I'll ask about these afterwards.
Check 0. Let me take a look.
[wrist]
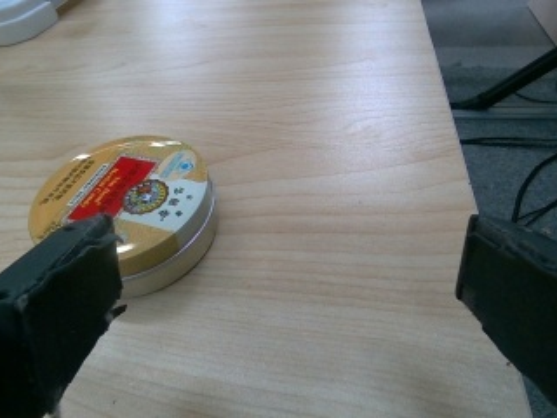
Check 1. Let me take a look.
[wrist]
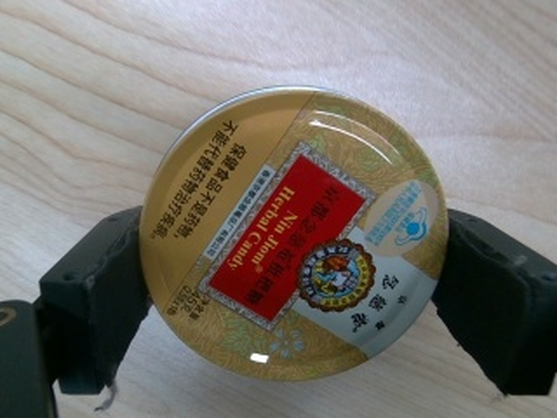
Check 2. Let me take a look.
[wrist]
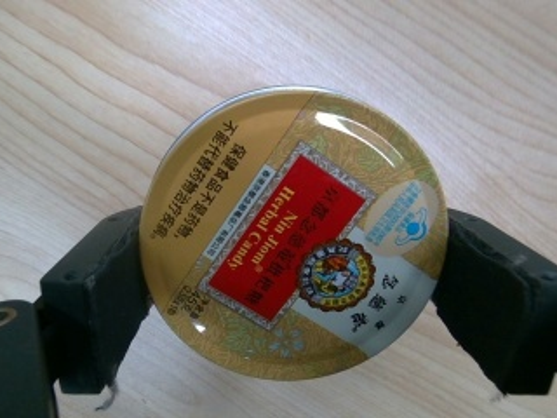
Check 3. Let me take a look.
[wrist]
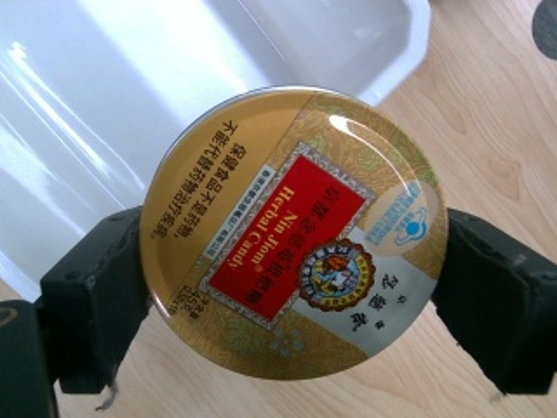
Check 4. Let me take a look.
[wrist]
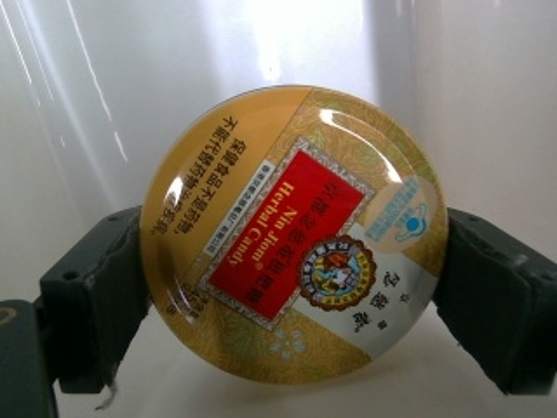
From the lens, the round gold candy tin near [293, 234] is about 8.1 cm away.
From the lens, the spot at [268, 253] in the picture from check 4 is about 8.2 cm away.
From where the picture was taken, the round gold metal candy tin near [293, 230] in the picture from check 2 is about 8.1 cm away.
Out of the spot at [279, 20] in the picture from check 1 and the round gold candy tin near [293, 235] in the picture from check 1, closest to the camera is the round gold candy tin near [293, 235] in the picture from check 1.
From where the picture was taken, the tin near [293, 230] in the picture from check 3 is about 8.1 cm away.
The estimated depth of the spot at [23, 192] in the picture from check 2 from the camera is 14.8 cm.
